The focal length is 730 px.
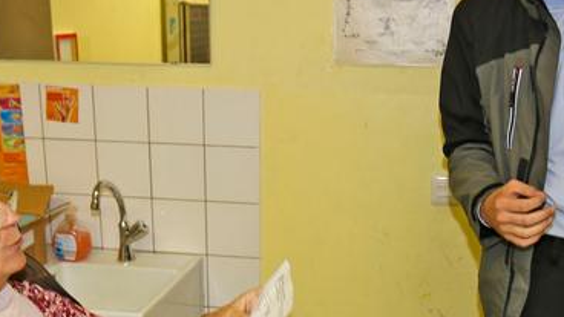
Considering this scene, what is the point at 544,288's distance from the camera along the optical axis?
61.4 inches

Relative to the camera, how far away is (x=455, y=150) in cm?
171

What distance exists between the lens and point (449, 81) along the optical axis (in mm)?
1708

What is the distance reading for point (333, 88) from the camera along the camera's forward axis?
2326mm

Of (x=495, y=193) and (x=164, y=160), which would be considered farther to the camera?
(x=164, y=160)

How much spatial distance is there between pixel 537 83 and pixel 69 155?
161cm

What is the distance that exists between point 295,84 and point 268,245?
55cm

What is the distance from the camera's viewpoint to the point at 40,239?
250cm

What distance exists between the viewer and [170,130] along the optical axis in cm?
242

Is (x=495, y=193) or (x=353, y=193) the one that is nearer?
(x=495, y=193)

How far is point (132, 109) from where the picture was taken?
7.98 feet

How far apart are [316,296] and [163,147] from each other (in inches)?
28.4

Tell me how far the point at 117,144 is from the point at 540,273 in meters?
1.47

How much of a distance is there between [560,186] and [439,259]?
0.89 meters

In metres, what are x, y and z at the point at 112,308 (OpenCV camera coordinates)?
(-0.54, 0.48, 2.30)

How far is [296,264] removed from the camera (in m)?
2.45

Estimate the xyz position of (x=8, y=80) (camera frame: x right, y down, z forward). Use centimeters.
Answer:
(-92, -26, 248)

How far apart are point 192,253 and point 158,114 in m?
0.49

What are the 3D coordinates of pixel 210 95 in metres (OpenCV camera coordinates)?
(-0.23, -0.20, 2.38)

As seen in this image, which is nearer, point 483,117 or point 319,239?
point 483,117

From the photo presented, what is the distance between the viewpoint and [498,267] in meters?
1.62
